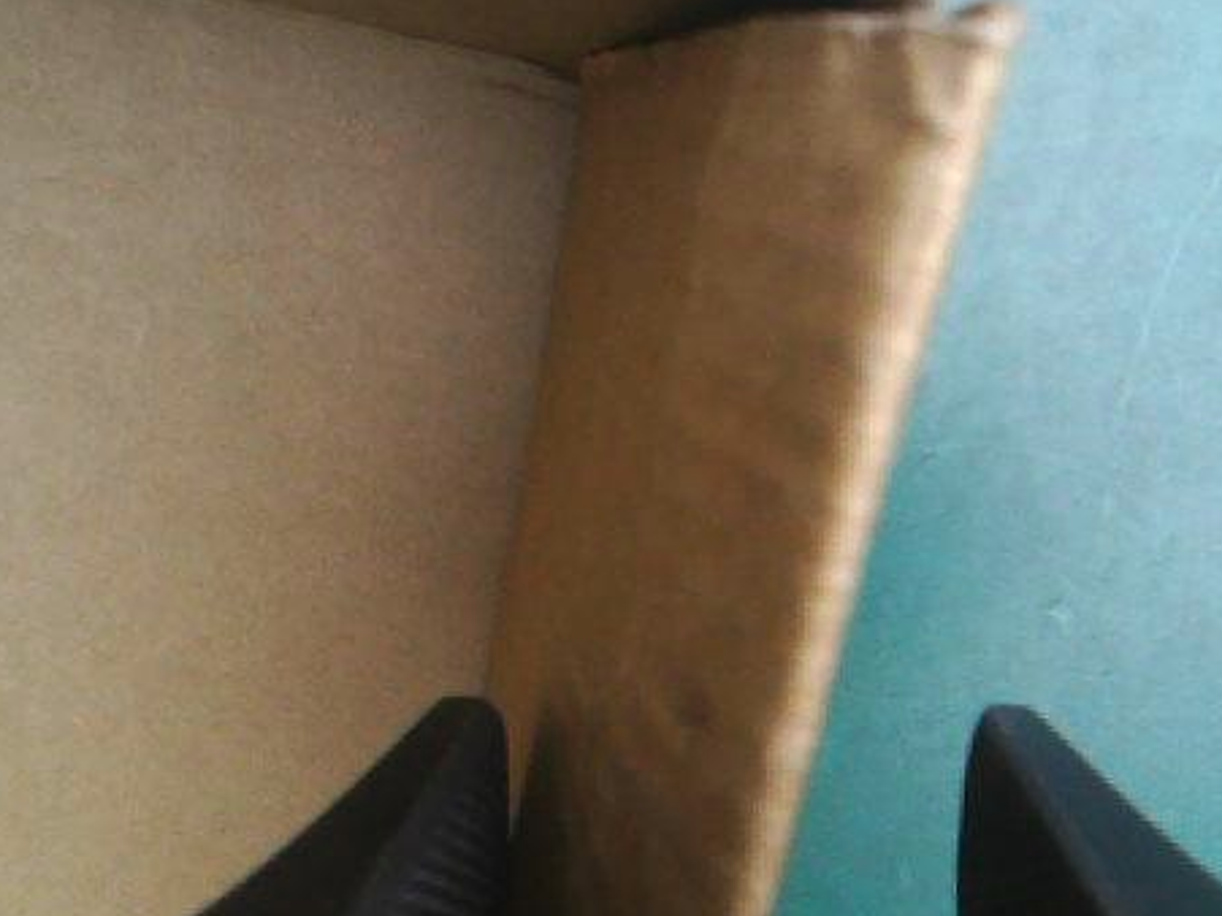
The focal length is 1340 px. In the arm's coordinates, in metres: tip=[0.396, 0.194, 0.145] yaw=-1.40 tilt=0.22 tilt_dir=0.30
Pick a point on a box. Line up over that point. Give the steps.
Box: at (402, 266)
Going straight down, the gripper lands at: (735, 798)
Gap right in the image ~ -0.042 m
Gap up in the image ~ 0.047 m
Image right, in the arm's axes = (cos(yaw), sin(yaw)) = (cos(-1.40), sin(-1.40)) = (0.170, -0.985)
Image up, in the arm's axes = (-sin(yaw), cos(yaw)) = (0.985, 0.170)
Move = gap right * image right + gap up * image up = -0.042 * (0.170, -0.985) + 0.047 * (0.985, 0.170) = (0.039, 0.049) m
Target = tip + move = (0.396, 0.194) + (0.039, 0.049) = (0.435, 0.243) m
Distance to move = sqrt(0.039**2 + 0.049**2) = 0.063 m
Lined up to begin with (within 0.02 m)? 0.063 >= 0.02, so no
